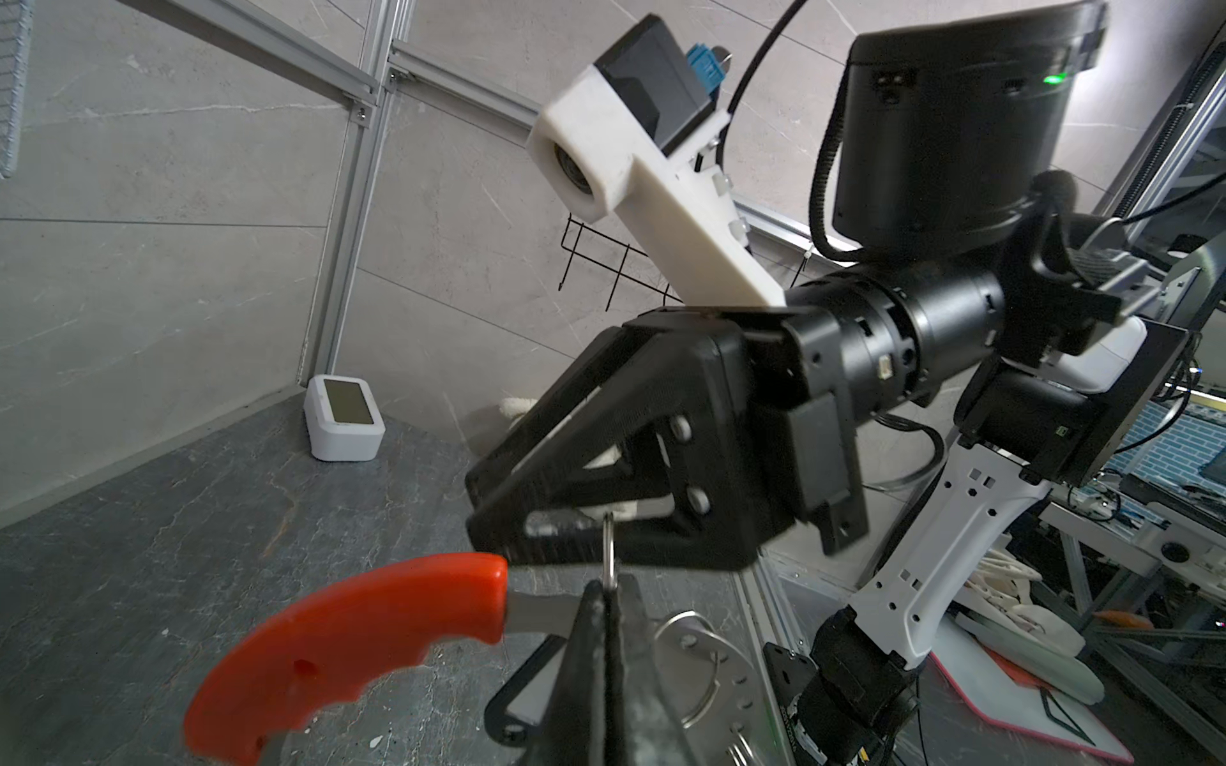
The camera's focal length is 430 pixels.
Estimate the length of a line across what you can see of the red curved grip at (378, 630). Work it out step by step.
Physical size ≈ 8.6 cm
Edges: (184, 729), (506, 566)
Size in the image = sqrt((506 - 184)^2 + (729 - 566)^2) = 361 px
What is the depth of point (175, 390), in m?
0.486
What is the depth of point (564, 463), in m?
0.113
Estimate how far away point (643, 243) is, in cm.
13.1
